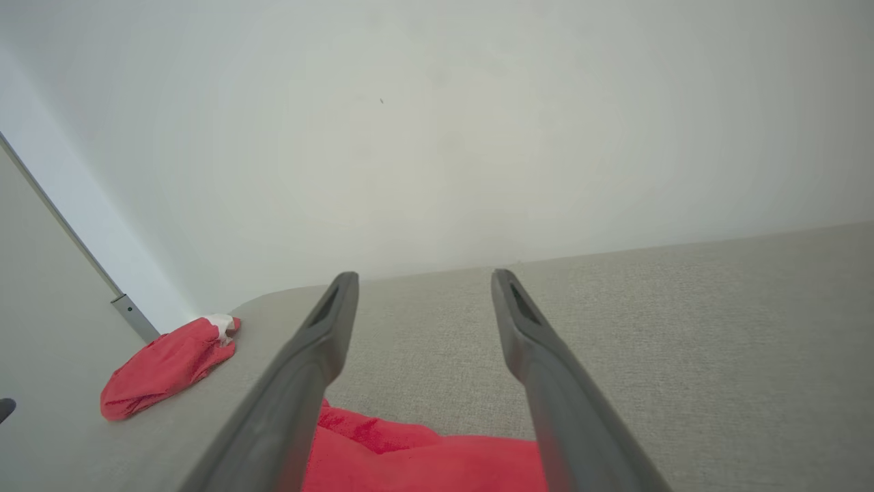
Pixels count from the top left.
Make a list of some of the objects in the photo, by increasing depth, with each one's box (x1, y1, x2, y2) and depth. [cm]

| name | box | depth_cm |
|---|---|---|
| red cloth | [302, 401, 547, 492] | 21.0 |
| red cloth | [100, 318, 235, 421] | 40.8 |

